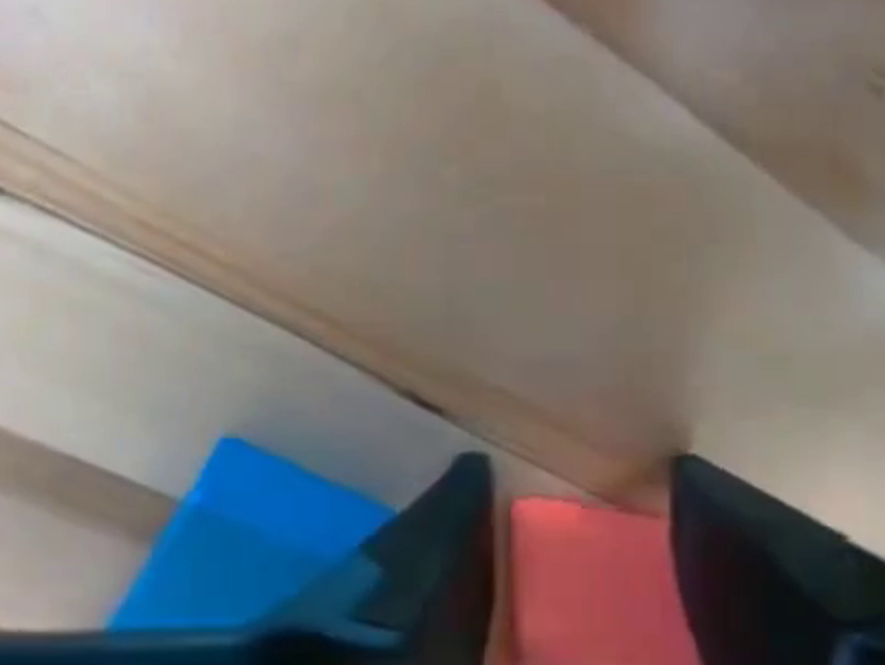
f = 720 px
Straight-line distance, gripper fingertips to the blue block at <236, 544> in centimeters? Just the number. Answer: 5.3
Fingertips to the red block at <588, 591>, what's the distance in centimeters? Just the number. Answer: 1.6
